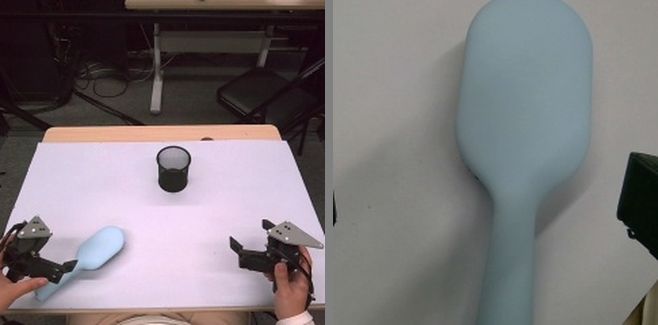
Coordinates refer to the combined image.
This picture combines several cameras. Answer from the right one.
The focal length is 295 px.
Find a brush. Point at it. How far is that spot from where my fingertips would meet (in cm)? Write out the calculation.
Where the fingertips would meet: at (483, 168), depth ~ 11.2 cm
Brush: at (526, 122), depth ~ 14.9 cm
Ahead = object depth - fingertip depth = 14.9 - 11.2 = 3.7 cm
Right of the fingertips ~ 2.5 cm
Down from the fingertips ~ -2.2 cm
Total distance = sqrt(ahead**2 + right**2 + down**2) = sqrt(3.7**2 + 2.5**2 + (-2.2)**2) = 5.0 cm
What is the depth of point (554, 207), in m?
0.174
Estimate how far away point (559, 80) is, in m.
0.154
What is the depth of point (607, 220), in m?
0.173
